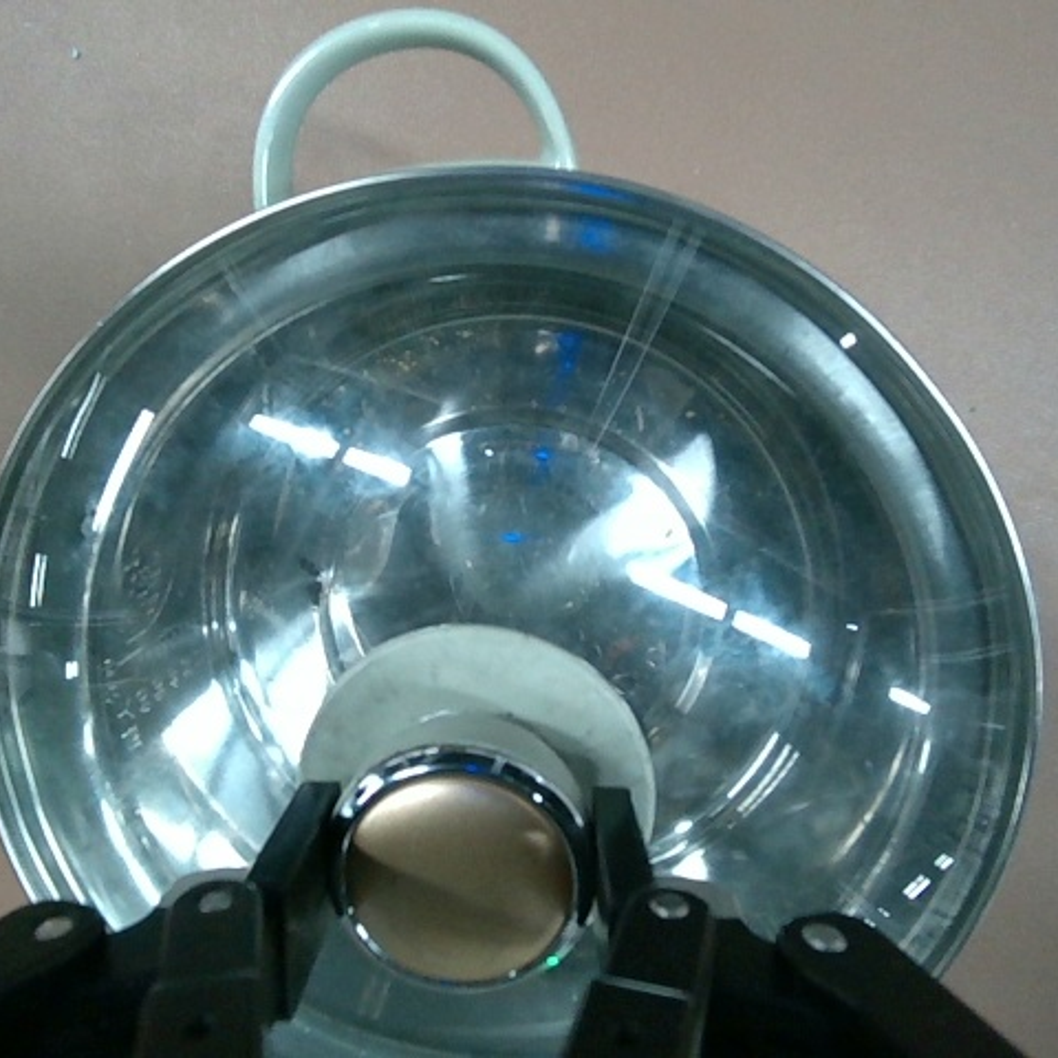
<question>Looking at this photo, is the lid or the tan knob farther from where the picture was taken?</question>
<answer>The lid.</answer>
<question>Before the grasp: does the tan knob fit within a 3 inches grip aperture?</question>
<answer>Yes.</answer>
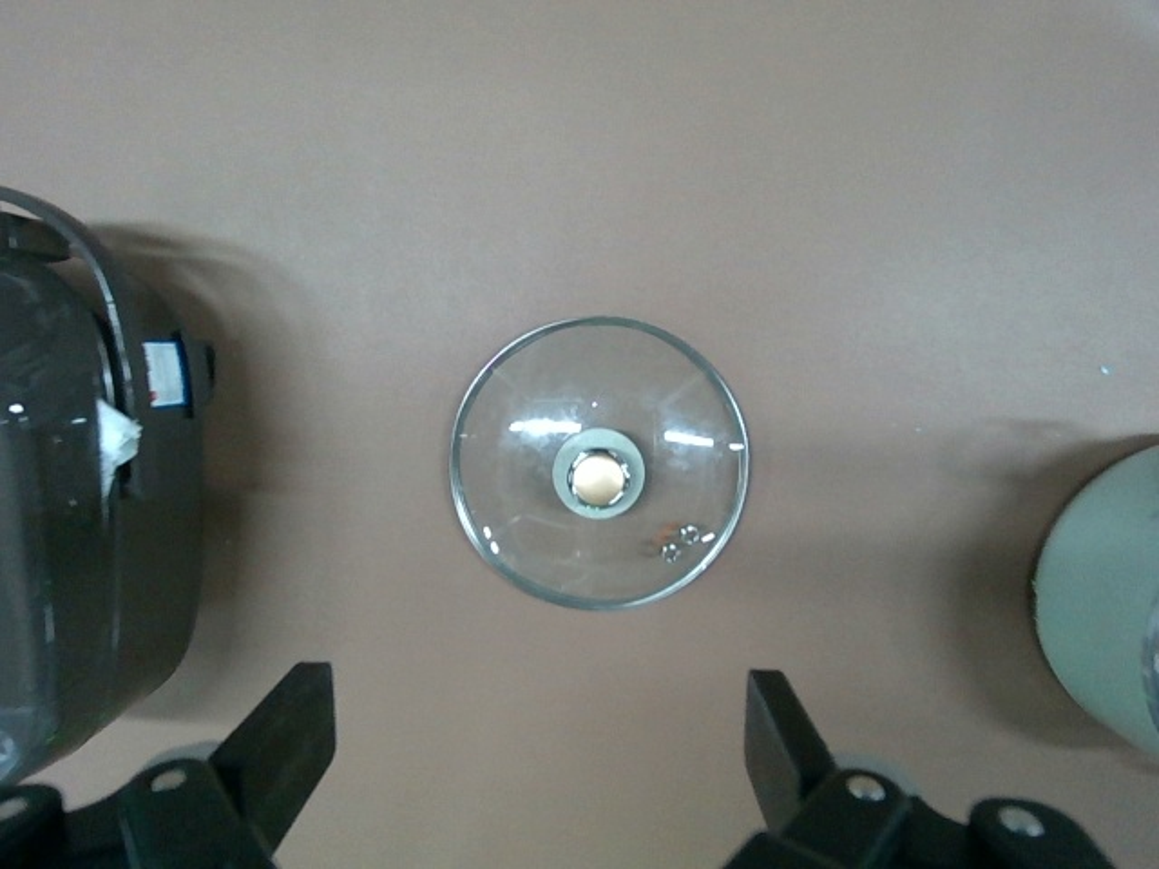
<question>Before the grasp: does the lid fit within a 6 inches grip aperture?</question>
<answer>No.</answer>
